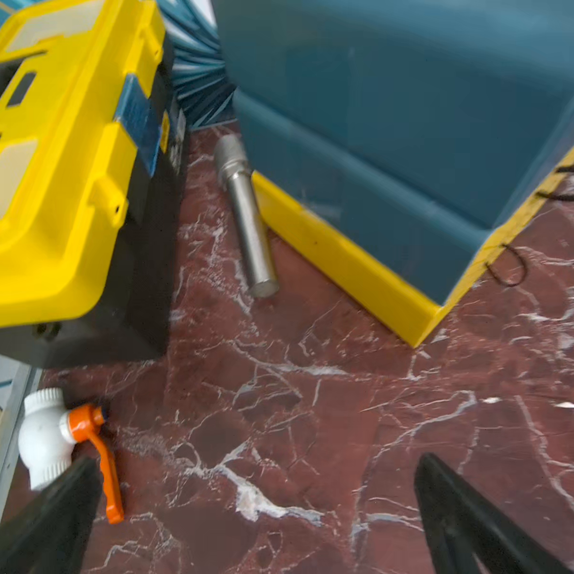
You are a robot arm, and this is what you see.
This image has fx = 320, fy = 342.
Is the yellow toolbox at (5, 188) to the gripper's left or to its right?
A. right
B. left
B.
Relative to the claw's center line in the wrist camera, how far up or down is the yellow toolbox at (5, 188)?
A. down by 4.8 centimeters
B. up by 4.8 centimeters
B.
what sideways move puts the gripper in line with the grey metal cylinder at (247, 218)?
Left by 0.8 centimeters.
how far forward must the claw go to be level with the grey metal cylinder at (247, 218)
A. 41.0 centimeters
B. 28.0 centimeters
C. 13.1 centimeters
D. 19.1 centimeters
B.
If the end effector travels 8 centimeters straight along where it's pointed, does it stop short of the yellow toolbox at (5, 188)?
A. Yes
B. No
A.
